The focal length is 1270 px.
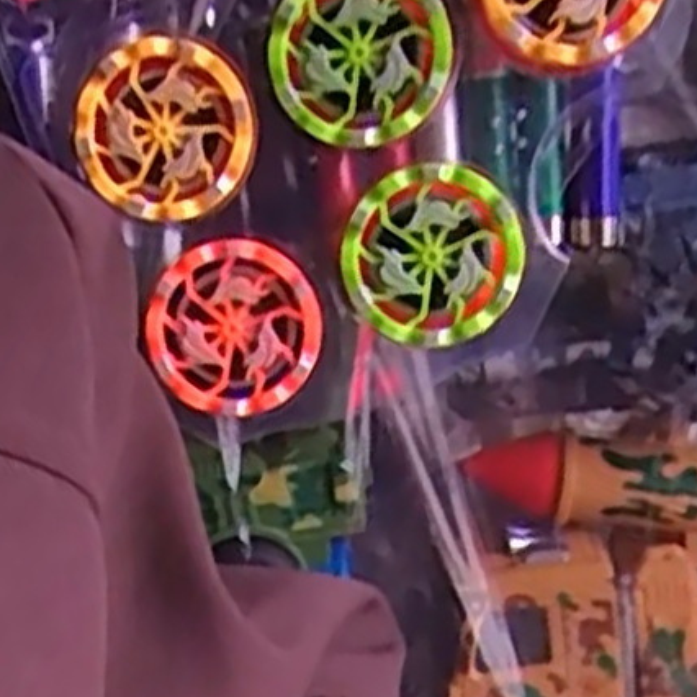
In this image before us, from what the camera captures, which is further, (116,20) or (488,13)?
(116,20)

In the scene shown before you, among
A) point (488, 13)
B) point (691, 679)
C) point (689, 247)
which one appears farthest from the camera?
point (691, 679)

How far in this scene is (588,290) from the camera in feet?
1.155

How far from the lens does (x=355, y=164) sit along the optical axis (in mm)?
332

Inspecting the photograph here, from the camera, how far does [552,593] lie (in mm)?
373

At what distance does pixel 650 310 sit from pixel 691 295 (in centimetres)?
1.1

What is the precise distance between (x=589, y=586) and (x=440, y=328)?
4.47 inches

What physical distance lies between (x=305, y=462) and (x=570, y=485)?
8.1 cm

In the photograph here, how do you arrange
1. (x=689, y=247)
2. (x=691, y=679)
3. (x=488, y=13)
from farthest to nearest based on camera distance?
(x=691, y=679)
(x=689, y=247)
(x=488, y=13)

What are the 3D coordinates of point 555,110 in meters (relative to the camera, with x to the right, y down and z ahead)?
(0.051, -0.058, 0.326)

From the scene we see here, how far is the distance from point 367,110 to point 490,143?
45 mm

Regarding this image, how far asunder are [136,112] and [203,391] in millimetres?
68

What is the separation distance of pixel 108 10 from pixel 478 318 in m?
0.125

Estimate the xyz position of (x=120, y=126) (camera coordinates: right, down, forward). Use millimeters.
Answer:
(-54, -53, 306)

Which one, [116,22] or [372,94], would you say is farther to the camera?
[116,22]

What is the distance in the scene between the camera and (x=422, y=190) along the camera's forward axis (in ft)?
0.979

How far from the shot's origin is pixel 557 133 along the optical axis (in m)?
0.330

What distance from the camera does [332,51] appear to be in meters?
0.300

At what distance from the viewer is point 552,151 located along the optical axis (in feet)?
1.090

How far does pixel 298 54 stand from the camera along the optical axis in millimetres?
300

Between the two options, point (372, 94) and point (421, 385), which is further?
point (421, 385)

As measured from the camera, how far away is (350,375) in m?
0.350

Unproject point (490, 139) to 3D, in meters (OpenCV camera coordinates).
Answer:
(0.035, -0.052, 0.332)
